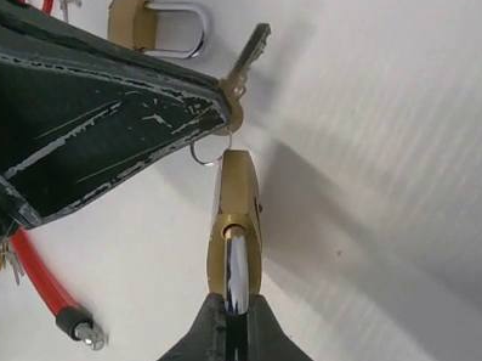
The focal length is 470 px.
Q1. Is the fingertip distance to the brass padlock located at (234, 254) shorter than 0.96 centimeters?
1) No
2) Yes
A1. 1

